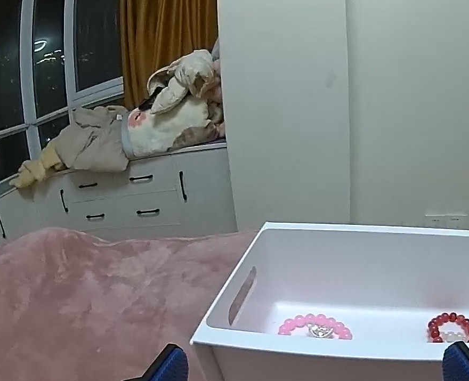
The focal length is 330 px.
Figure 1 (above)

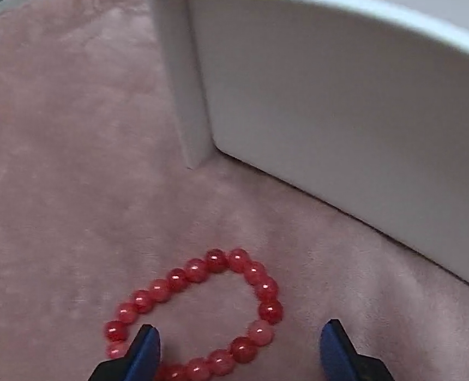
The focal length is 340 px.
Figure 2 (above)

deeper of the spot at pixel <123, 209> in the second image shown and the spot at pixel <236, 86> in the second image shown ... the spot at pixel <123, 209> in the second image shown
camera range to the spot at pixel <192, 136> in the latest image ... 0.17 m
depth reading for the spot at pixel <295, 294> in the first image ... 0.35 m
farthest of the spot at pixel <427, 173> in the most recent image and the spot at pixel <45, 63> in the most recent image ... the spot at pixel <45, 63> in the most recent image
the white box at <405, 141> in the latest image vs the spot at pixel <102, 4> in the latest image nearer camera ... the white box at <405, 141> in the latest image
